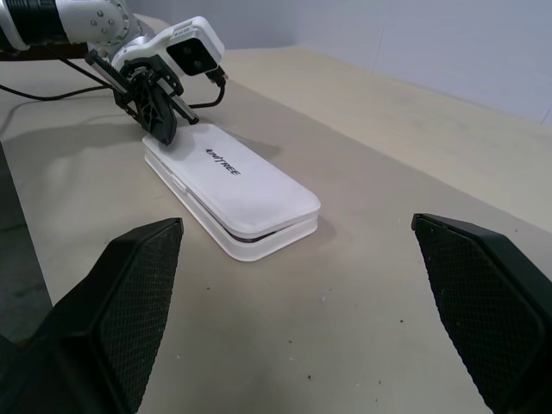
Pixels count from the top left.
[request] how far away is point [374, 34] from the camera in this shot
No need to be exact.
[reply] Somewhere near 81 cm.
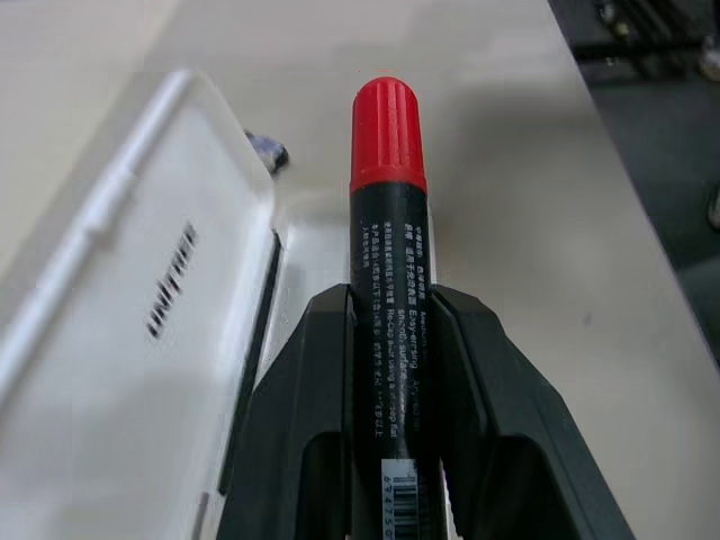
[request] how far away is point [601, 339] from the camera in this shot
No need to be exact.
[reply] Somewhere near 20 cm.
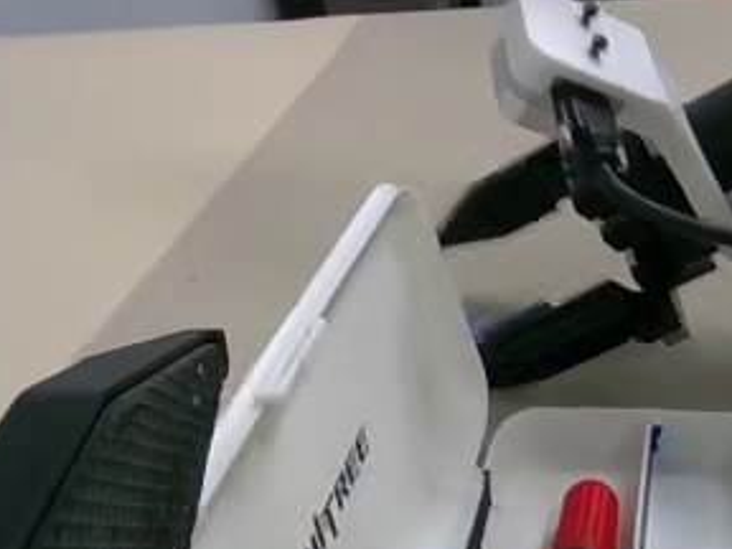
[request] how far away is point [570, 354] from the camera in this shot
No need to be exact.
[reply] Somewhere near 34 cm.
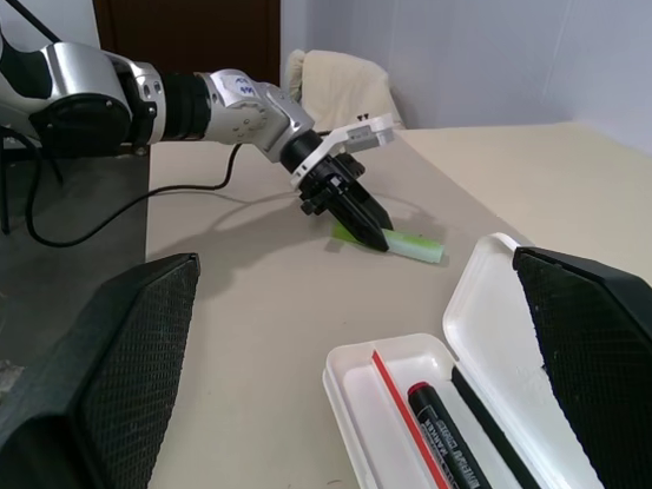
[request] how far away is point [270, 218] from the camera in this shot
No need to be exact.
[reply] Somewhere near 49 cm.
